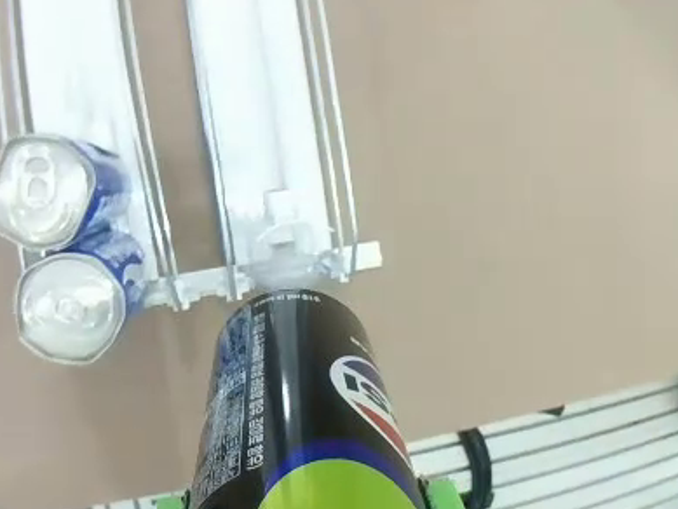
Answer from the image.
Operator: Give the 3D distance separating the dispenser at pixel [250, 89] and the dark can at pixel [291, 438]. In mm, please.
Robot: approx. 316 mm
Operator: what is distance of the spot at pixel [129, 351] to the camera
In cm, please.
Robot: approx. 40.9 cm
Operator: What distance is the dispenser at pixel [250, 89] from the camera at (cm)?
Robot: approx. 40.3 cm
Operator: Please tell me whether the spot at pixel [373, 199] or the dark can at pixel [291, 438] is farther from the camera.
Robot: the spot at pixel [373, 199]
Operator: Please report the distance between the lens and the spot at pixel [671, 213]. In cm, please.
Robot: approx. 48.5 cm
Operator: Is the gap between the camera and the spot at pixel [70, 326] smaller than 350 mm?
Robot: yep
